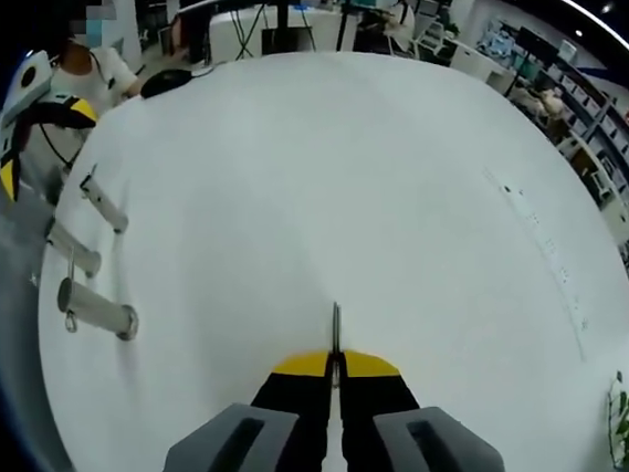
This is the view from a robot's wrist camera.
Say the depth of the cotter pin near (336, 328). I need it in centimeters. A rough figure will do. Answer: 13cm, roughly.
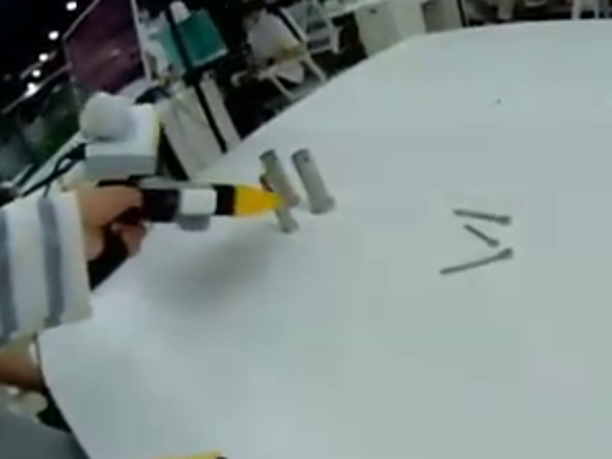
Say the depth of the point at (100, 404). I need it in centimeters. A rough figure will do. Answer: 35cm, roughly.
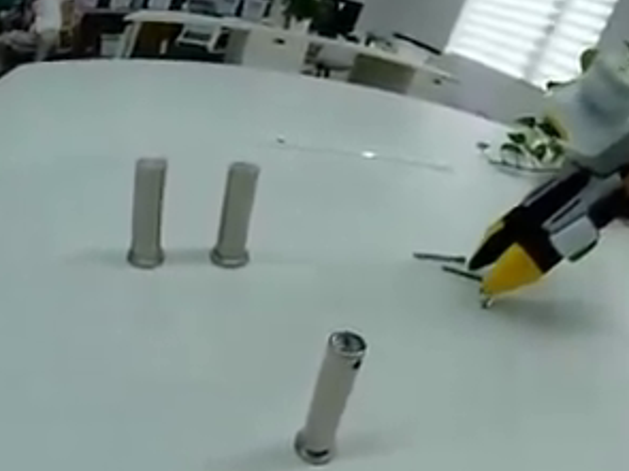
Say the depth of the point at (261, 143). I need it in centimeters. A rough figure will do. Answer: 53cm, roughly.
